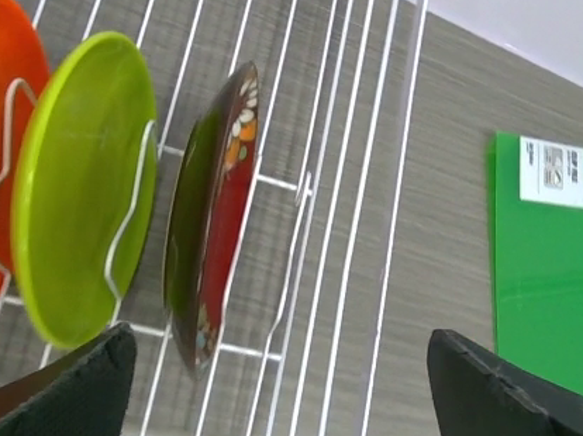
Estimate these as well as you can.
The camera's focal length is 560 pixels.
[request] If this image were displayed normally, would the lime green plate seen at [76, 173] show up on the right or left half?
[reply] left
[request] If only the left half of the picture were blacked out, would the lime green plate seen at [76, 173] be mostly blacked out too?
[reply] yes
